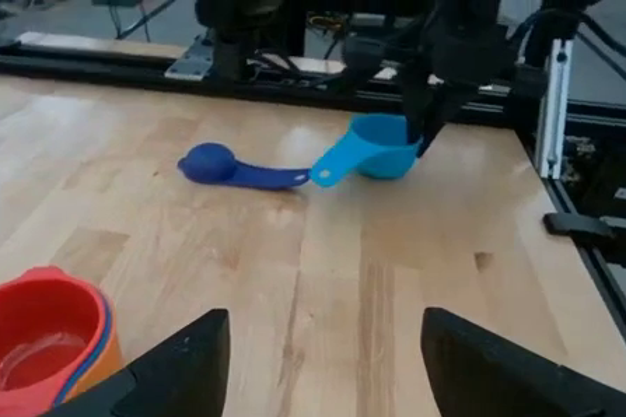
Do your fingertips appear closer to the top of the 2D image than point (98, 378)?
yes
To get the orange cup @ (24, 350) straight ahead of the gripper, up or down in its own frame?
down
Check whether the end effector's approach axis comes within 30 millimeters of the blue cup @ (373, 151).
no
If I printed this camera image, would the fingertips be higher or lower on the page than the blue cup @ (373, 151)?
lower
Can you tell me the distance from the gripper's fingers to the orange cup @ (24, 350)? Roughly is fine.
216 millimeters
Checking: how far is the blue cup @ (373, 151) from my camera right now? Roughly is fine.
409 millimeters
